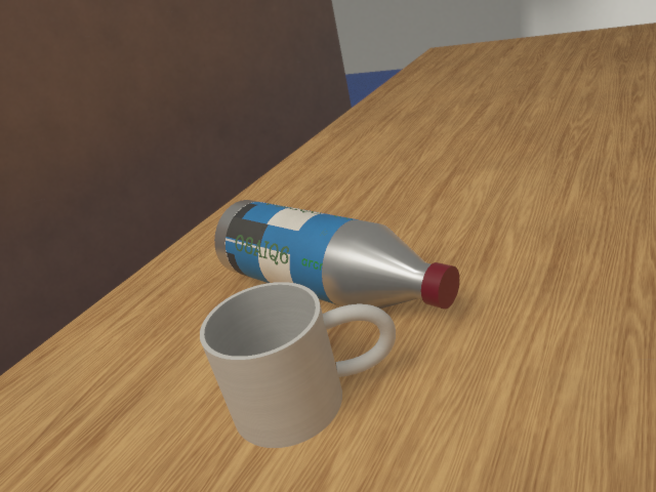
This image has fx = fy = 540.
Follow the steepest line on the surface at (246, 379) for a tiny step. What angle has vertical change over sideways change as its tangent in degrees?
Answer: 90 deg
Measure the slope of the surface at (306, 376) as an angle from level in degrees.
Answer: 90 deg
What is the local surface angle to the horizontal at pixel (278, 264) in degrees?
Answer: 77 deg
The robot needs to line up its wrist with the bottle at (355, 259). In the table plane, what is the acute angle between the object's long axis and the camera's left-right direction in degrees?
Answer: 40 deg
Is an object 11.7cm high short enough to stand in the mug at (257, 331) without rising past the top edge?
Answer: no
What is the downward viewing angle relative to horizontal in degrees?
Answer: 29 deg
